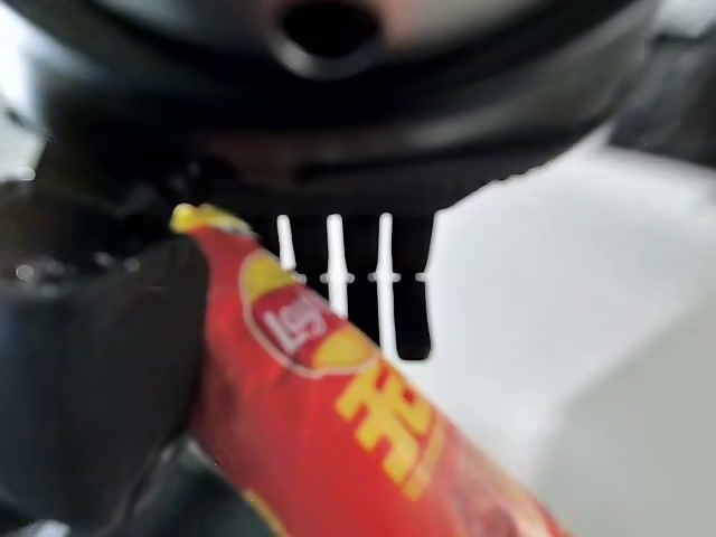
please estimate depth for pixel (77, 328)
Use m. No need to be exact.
Approx. 0.05 m.

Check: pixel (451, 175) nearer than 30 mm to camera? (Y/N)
N.

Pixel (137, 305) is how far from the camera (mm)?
Approx. 56 mm.

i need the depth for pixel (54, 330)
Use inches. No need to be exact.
Approx. 2 in.

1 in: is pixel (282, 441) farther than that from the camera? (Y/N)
Y.

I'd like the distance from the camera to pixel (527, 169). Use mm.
Approx. 63 mm.

